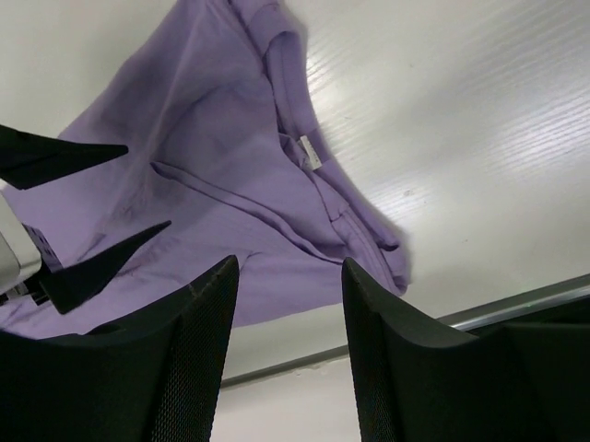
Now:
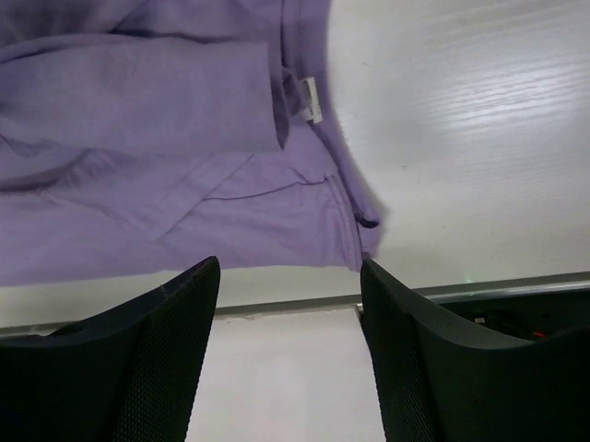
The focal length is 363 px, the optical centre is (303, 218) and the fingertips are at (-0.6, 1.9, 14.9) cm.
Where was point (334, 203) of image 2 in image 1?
[354, 234]
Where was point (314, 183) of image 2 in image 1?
[333, 220]
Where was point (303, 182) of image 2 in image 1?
[324, 221]
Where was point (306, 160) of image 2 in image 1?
[320, 201]
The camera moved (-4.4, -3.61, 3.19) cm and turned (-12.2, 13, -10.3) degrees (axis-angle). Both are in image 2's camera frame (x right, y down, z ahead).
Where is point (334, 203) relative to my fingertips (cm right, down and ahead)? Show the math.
In image 1: (354, 234)
Lens distortion: small
Corrected for the turn = (354, 234) rotated by (12.2, -13, 10.3) degrees = (275, 158)
Disparity in x = 275 − 334 = -59 px
Pixels from centre = 275 − 303 = -28 px
Depth = (focal length × move right − pixels from centre × move ahead) / disparity = (363 × (-4.4) − (-28) × 3.19) / (-59) = (-1597.2 − (-89.32)) / (-59) = -1507.88 / (-59) = 25.6 cm
Right of the camera = (x − centre x) × depth / focal length = (334 − 303) × 25.6 / 363 = 2.2 cm
Down from the camera = (y − centre y) × depth / focal length = (203 − 218) × 25.6 / 363 = -1.1 cm
Offset = (right, down, depth) − fingertips = (2.2, -1.1, 25.6) − (-0.6, 1.9, 14.9) = (2.8, -3.0, 10.7) cm
Would the fingertips close on that exact spot? no
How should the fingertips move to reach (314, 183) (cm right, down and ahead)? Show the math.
In image 1: (333, 220)
Lens distortion: small
Corrected for the turn = (333, 220) rotated by (12.2, -13, 10.3) degrees = (256, 139)
Disparity in x = 256 − 314 = -58 px
Pixels from centre = 256 − 303 = -47 px
Depth = (focal length × move right − pixels from centre × move ahead) / disparity = (363 × (-4.4) − (-47) × 3.19) / (-58) = (-1597.2 − (-149.93)) / (-58) = -1447.27 / (-58) = 25.0 cm
Right of the camera = (x − centre x) × depth / focal length = (314 − 303) × 25.0 / 363 = 0.8 cm
Down from the camera = (y − centre y) × depth / focal length = (183 − 218) × 25.0 / 363 = -2.4 cm
Offset = (right, down, depth) − fingertips = (0.8, -2.4, 25.0) − (-0.6, 1.9, 14.9) = (1.4, -4.3, 10.1) cm
Would the fingertips close on that exact spot? no
